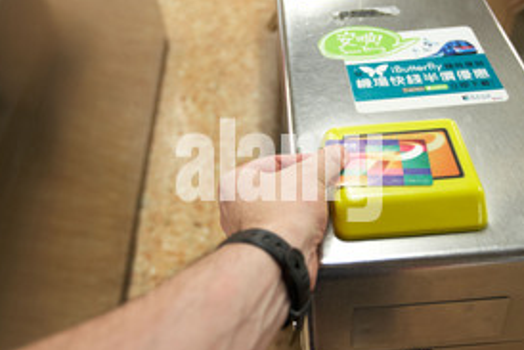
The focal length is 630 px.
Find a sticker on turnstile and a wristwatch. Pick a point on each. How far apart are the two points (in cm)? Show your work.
Sticker on turnstile: at (414, 67), depth ≈ 59.7 cm
Wristwatch: at (285, 266), depth ≈ 45.7 cm
Offset in the image plane ≈ 21.3 cm
Depth offset = 59.7 - 45.7 = 14.0 cm
Straight-line distance = sqrt(offset in the image plane^2 + depth offset^2) = sqrt(21.3^2 + 14.0^2) = 25.5 cm
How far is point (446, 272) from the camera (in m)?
0.493
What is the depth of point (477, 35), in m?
0.630
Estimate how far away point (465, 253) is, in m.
0.489
